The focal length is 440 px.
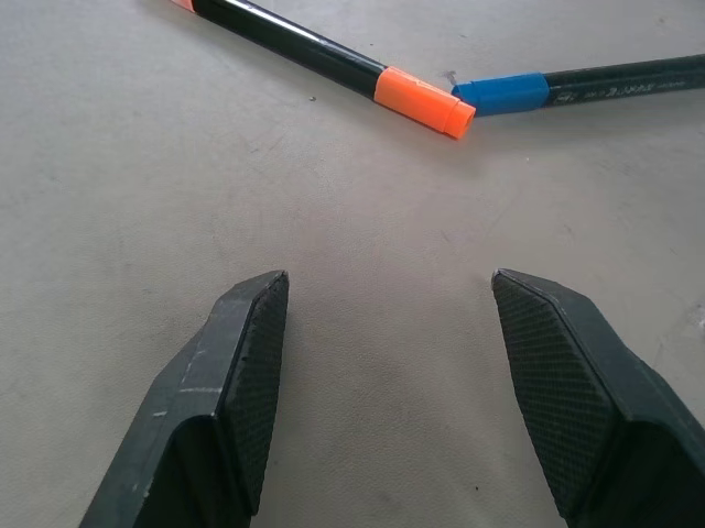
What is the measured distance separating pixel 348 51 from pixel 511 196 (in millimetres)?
68

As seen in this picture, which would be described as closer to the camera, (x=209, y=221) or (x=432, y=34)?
(x=209, y=221)

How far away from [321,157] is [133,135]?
5.5 cm

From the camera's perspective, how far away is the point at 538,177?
131mm

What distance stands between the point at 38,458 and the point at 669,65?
0.210 meters

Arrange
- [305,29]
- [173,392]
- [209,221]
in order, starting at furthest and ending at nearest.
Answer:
1. [305,29]
2. [209,221]
3. [173,392]

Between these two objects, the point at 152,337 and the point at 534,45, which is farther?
the point at 534,45

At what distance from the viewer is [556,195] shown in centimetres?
12.8

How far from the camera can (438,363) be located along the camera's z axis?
10.0 centimetres

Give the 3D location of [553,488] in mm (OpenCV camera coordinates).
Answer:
(33, 37, 71)

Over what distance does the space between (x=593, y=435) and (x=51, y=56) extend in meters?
0.177

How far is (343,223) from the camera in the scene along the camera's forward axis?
0.117 meters

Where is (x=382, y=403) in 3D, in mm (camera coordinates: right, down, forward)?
(7, 30, 94)

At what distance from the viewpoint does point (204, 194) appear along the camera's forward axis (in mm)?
117

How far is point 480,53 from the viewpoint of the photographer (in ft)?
0.498

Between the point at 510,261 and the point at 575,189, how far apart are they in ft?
0.117

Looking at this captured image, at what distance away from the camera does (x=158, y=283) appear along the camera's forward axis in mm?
104

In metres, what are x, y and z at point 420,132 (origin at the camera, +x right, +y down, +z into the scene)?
(0.021, -0.041, 0.134)

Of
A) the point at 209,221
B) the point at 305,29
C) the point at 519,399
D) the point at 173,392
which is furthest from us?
the point at 305,29

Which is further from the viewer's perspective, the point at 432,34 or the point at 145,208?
the point at 432,34

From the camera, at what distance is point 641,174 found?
0.442ft

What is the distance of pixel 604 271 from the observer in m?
0.117

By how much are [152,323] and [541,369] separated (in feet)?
0.270
